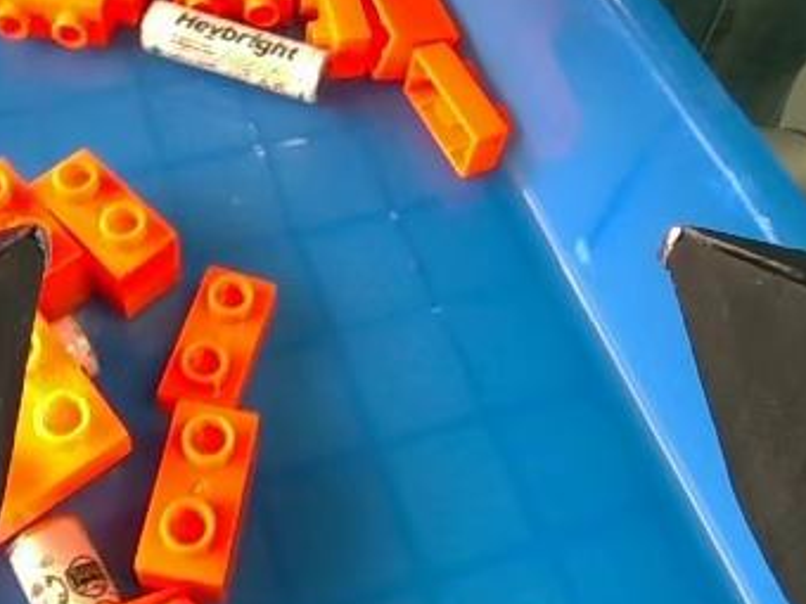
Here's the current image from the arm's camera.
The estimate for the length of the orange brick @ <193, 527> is 0.031m.
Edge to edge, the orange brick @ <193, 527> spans 0.016m.
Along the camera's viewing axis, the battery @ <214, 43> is 0.236m out.
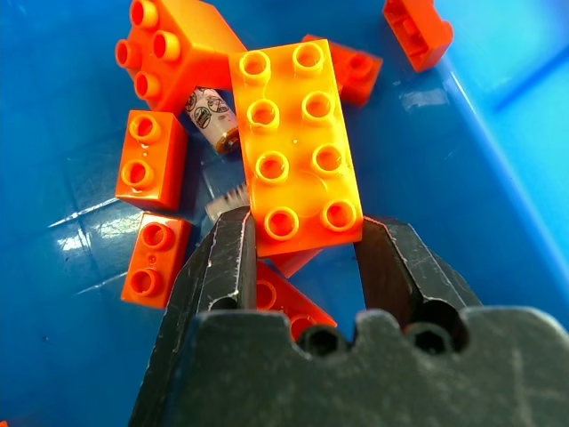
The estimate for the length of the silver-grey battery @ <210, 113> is 0.024m.
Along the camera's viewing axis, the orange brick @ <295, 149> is 0.097m out.
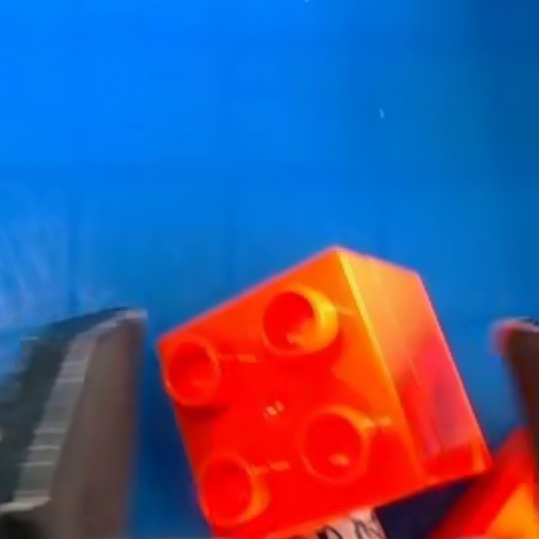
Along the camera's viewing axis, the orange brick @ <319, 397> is 0.097m out.
